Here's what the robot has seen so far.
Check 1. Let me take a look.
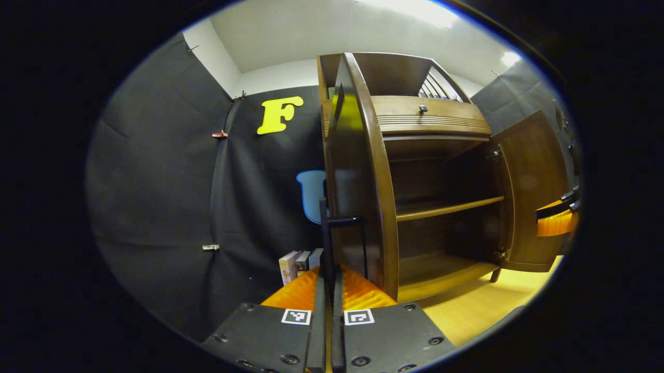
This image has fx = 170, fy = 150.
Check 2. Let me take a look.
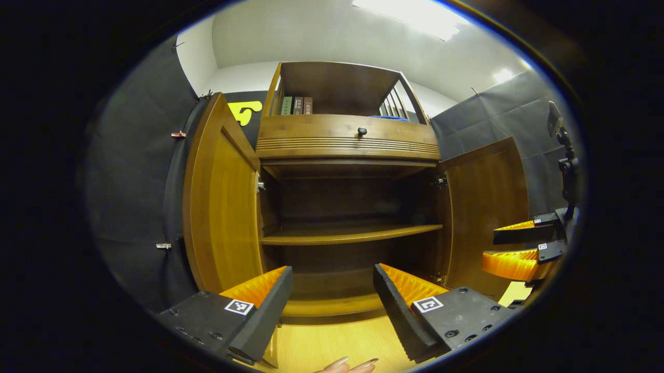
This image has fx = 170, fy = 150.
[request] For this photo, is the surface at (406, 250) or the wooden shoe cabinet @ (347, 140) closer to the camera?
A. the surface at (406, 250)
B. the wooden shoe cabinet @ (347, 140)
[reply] B. the wooden shoe cabinet @ (347, 140)
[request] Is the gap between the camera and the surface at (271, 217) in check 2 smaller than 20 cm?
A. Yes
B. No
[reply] B. No
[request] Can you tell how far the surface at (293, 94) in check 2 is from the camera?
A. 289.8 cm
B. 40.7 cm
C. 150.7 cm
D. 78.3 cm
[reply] D. 78.3 cm
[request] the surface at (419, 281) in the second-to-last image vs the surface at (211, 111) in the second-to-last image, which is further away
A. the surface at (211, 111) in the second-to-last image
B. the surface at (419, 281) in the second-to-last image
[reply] A. the surface at (211, 111) in the second-to-last image
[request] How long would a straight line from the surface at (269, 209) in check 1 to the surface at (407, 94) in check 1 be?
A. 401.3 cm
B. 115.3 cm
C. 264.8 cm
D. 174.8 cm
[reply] B. 115.3 cm
